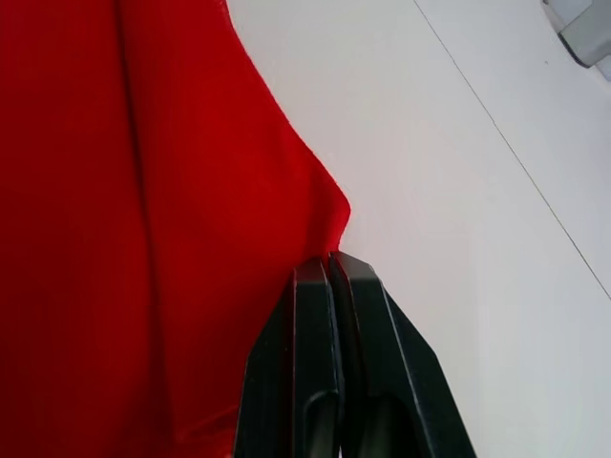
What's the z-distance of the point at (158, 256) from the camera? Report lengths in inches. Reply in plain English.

The point at (158, 256) sits 3.8 in from the camera.

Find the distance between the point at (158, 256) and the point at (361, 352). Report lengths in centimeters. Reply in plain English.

Between the point at (158, 256) and the point at (361, 352), the distance is 6.1 cm.

